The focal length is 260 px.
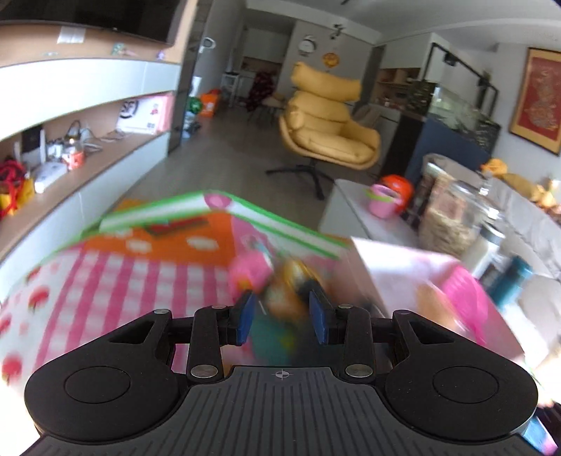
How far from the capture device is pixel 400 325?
3.20 inches

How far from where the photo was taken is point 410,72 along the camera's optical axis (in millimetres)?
3047

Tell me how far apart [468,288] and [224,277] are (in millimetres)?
315

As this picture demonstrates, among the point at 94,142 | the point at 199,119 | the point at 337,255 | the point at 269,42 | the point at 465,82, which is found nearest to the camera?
the point at 337,255

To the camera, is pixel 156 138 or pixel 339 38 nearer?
pixel 156 138

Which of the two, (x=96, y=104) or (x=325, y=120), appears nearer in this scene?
(x=96, y=104)

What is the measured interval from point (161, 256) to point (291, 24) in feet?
18.917

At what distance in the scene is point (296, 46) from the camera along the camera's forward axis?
435.1 cm

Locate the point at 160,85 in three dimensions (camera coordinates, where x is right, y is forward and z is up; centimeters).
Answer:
(-76.7, 135.3, 93.6)

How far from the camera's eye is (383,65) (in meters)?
3.828

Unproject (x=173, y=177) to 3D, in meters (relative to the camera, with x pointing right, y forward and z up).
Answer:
(-0.723, 1.631, 0.368)

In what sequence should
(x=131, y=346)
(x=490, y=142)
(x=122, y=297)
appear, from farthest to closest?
(x=490, y=142), (x=122, y=297), (x=131, y=346)

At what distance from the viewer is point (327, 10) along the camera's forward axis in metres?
3.653

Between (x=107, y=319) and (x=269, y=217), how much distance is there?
11.45 inches

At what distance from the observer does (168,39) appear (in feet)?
4.367

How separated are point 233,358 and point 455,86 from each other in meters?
3.663

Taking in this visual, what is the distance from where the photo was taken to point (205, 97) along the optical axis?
338.7 centimetres

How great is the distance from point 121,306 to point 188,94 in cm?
232.6

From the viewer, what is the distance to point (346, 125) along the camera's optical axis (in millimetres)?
2031

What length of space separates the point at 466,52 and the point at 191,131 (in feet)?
12.604

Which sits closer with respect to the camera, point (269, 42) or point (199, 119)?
point (199, 119)

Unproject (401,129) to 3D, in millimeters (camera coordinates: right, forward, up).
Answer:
(1112, 2112, 947)

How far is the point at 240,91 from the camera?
177.36 inches
